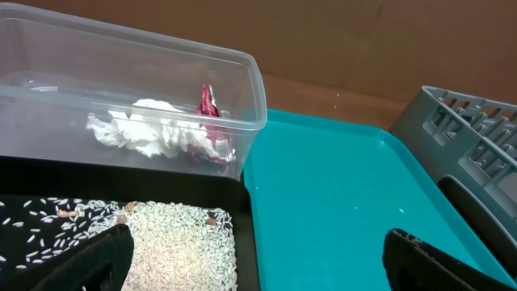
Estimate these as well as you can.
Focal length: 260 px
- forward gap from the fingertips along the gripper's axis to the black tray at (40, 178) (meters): 0.127
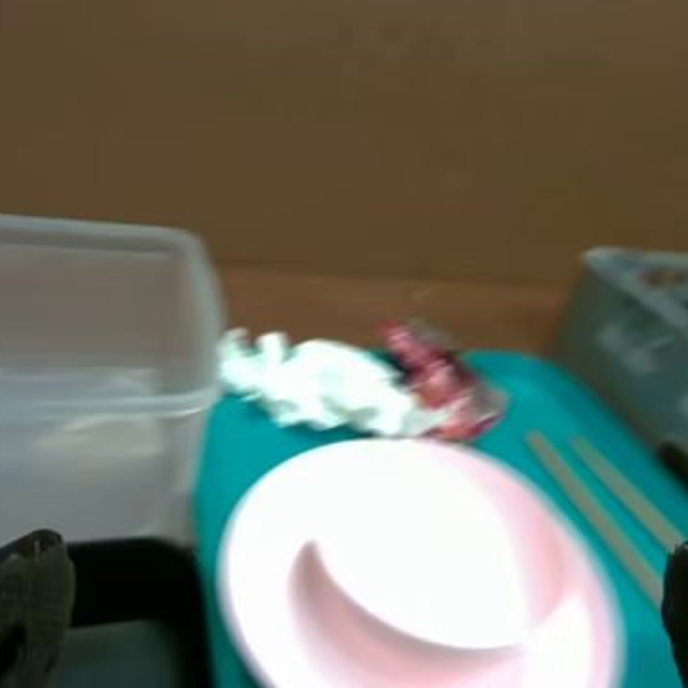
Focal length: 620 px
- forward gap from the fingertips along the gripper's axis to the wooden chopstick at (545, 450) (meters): 0.287
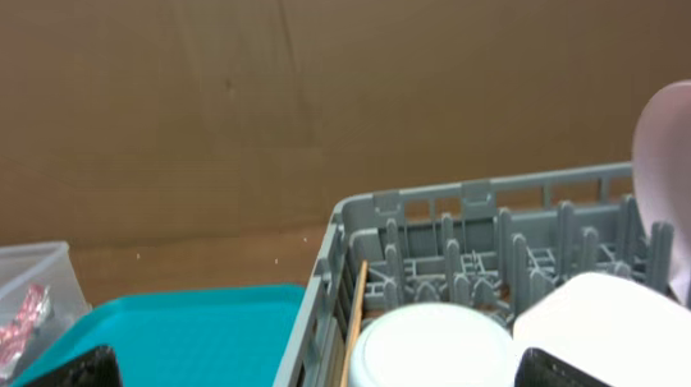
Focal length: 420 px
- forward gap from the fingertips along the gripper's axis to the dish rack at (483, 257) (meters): 0.319
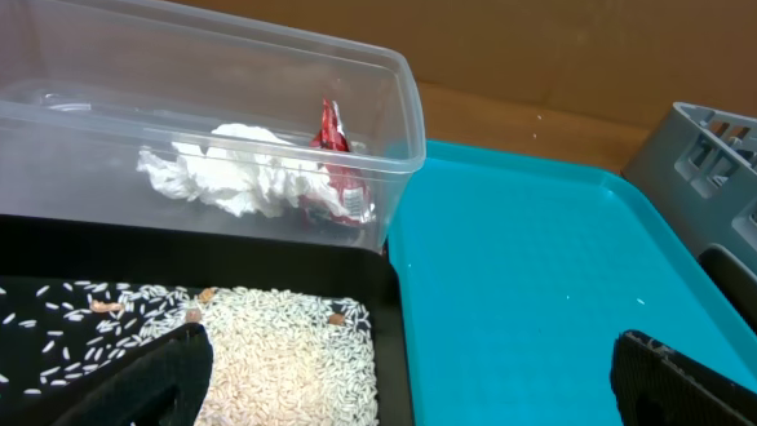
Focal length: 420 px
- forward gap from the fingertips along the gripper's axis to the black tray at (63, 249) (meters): 0.127
